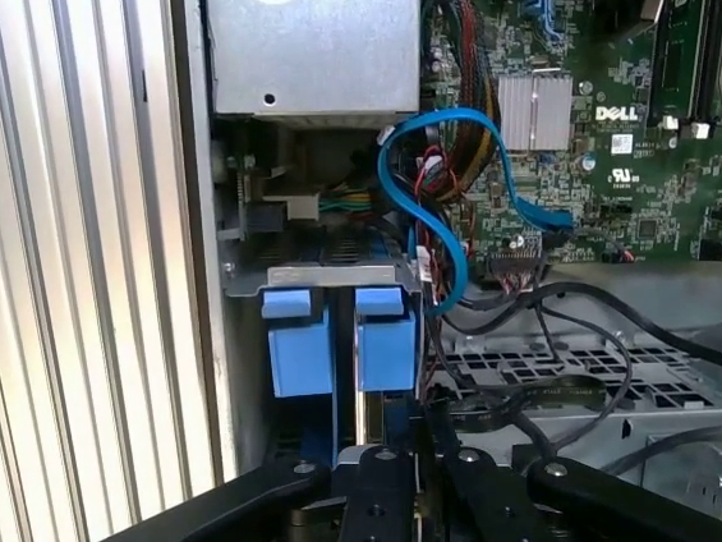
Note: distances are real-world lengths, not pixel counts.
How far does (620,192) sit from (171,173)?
0.920ft

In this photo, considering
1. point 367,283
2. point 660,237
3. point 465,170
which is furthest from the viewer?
point 660,237

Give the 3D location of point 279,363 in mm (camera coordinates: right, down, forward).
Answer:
(-29, 33, 181)

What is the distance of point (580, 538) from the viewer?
8.6 cm

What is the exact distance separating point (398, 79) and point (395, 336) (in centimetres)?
8.6

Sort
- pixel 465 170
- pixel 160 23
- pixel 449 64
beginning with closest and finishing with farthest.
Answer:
1. pixel 465 170
2. pixel 449 64
3. pixel 160 23

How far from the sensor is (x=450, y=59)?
0.272m

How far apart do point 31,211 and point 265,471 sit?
29.3 centimetres

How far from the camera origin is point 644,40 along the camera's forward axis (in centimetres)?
29.2

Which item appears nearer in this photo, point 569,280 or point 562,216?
point 562,216

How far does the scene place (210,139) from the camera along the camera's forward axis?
15.2 cm

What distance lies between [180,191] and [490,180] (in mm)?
191

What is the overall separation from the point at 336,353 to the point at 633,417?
0.170 m

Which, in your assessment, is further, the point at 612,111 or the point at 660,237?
the point at 660,237

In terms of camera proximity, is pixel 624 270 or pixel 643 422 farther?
pixel 624 270

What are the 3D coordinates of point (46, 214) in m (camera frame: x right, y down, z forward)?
(-0.193, -0.035, 0.312)

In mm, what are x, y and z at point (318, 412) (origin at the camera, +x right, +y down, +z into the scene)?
(-24, 81, 291)

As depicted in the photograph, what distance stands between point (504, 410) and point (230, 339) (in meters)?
0.161

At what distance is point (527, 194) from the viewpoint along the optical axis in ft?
1.019

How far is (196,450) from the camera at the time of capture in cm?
34.9

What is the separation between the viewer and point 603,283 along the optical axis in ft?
1.116

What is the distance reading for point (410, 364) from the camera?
0.184 m

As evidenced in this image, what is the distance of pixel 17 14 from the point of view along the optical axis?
28.9 centimetres
